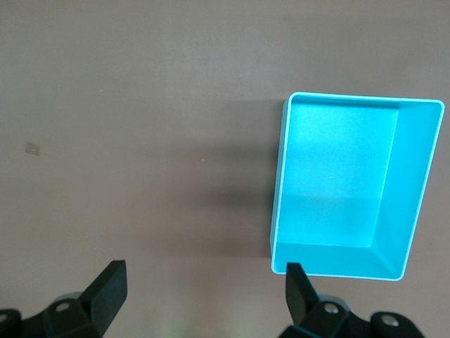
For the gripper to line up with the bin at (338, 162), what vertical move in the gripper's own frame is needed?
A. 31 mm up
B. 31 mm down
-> A.
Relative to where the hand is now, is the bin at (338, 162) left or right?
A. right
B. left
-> A.
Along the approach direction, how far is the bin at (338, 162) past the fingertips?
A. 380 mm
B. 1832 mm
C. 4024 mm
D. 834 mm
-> A.
